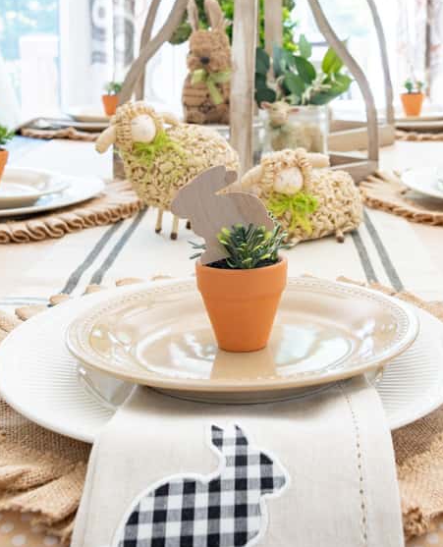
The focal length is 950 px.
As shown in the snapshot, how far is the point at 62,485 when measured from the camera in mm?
500

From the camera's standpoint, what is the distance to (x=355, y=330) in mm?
636

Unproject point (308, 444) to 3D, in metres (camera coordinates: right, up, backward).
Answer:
(0.04, -0.09, -0.48)

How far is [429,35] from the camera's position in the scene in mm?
4000

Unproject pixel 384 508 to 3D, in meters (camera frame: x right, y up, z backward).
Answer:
(0.08, -0.11, -0.45)

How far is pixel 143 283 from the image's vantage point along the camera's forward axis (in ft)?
2.57

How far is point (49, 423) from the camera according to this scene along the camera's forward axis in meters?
0.54

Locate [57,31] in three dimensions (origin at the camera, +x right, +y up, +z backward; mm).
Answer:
(-735, 1083, -4226)

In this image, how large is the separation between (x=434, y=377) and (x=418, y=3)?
3.67 metres

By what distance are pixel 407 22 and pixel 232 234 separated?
363cm

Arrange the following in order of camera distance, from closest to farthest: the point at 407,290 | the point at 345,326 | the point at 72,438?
the point at 72,438 → the point at 345,326 → the point at 407,290

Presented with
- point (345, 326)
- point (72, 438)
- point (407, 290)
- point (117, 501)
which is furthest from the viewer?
point (407, 290)

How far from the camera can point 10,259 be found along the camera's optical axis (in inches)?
43.0

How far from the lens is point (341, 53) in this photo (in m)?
1.44

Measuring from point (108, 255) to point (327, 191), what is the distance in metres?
0.29

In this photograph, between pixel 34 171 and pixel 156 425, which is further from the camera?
pixel 34 171

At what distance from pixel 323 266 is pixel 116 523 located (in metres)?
0.64

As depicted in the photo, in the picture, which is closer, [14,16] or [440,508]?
[440,508]

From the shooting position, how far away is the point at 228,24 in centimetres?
186

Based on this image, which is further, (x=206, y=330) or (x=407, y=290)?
(x=407, y=290)

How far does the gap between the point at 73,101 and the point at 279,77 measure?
2.69 m

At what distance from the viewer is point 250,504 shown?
455 millimetres

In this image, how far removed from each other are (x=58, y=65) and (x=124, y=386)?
3859mm
